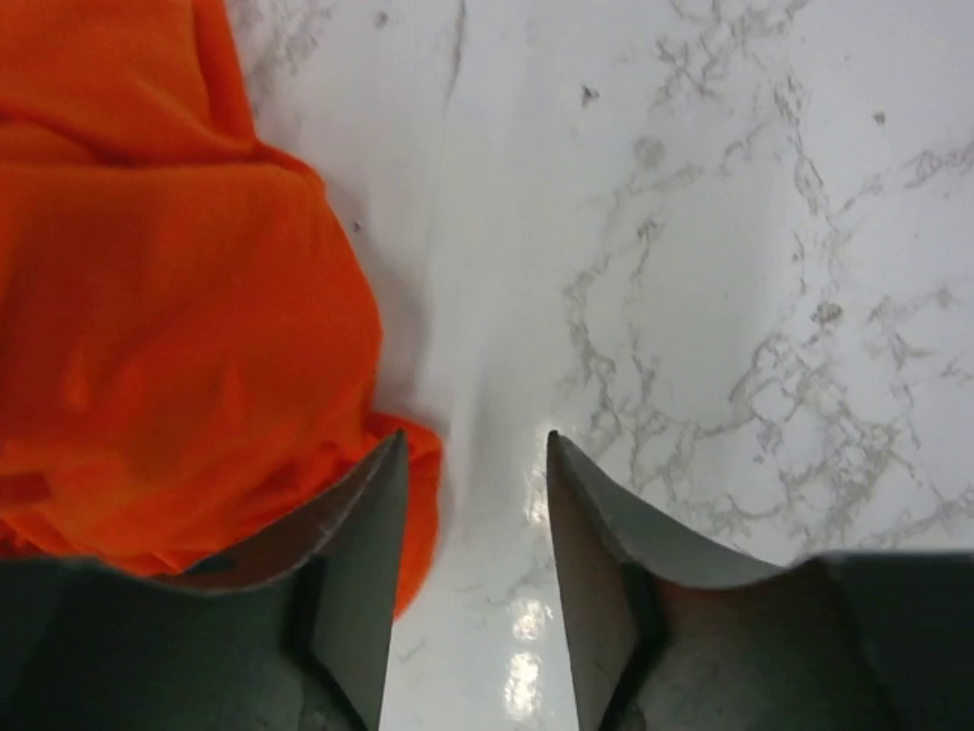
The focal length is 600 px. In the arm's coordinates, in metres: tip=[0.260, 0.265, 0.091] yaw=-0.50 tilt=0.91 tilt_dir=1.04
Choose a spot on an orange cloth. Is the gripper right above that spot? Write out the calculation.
Orange cloth: at (190, 334)
Going straight down, the gripper lands at: (470, 430)
Error right in the picture ≈ -0.068 m
Error up in the picture ≈ 0.029 m
Picture right, in the arm's axes = (cos(yaw), sin(yaw)) = (cos(-0.50), sin(-0.50)) = (0.878, -0.479)
Picture up, in the arm's axes = (-sin(yaw), cos(yaw)) = (0.479, 0.878)
Move = error right × picture right + error up × picture up = -0.068 × (0.878, -0.479) + 0.029 × (0.479, 0.878) = (-0.046, 0.058) m
New position = tip + move = (0.260, 0.265) + (-0.046, 0.058) = (0.214, 0.323) m
Length of the move = √((-0.046)² + 0.058²) = 0.074 m
Lined up (within 0.02 m)? 0.074 ≥ 0.02, so no
